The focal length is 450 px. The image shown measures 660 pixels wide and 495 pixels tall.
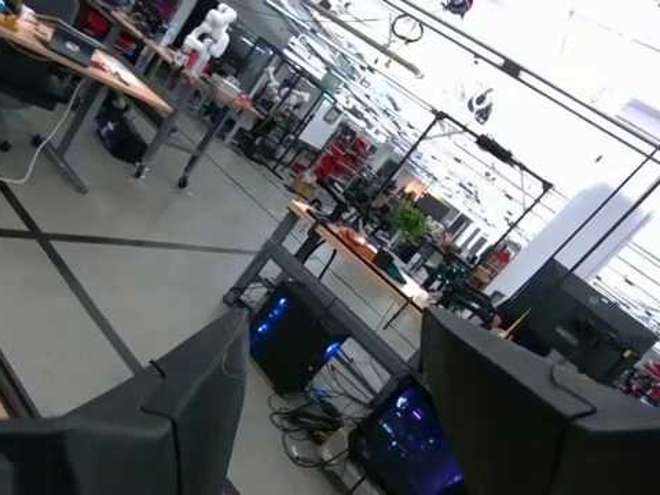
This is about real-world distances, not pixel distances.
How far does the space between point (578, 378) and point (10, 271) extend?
2302mm

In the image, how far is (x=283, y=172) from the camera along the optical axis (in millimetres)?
5320

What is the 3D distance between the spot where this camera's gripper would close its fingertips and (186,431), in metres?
0.05

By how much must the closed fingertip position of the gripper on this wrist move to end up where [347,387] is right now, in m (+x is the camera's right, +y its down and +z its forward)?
(0.100, 0.853, 2.666)

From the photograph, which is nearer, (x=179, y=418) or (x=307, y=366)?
(x=179, y=418)

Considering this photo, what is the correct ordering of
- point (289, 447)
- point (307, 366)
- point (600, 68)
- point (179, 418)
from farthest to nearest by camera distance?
point (600, 68) > point (307, 366) > point (289, 447) > point (179, 418)

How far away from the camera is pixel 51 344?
5.489 feet

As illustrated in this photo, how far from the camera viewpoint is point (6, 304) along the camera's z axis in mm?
1682

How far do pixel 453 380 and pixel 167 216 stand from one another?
3621 mm

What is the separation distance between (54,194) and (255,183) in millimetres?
2909

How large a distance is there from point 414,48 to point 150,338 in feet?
13.19

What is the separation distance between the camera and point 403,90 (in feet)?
15.64

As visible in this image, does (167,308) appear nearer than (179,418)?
No

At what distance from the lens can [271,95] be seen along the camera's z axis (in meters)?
5.29

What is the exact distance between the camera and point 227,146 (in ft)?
18.36

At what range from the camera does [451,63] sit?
453.2 cm

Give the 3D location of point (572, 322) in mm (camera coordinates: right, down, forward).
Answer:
(1188, 370, 2276)

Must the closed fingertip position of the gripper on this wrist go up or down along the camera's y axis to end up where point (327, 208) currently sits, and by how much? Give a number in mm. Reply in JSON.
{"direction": "up", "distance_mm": 292}

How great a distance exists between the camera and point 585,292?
2.29 meters

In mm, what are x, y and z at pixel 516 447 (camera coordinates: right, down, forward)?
(28, 31, 70)

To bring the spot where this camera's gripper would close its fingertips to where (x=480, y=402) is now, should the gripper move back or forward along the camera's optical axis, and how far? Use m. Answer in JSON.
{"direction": "back", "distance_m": 0.030}

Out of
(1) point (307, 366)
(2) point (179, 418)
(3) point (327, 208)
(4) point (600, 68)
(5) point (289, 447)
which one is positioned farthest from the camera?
(4) point (600, 68)

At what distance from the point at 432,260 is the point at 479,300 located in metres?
0.49

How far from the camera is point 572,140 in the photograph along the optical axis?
398.2cm

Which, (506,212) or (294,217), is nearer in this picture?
(294,217)

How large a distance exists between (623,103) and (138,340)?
391.7cm

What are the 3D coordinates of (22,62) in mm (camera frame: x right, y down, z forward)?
(-1810, -1091, 2435)
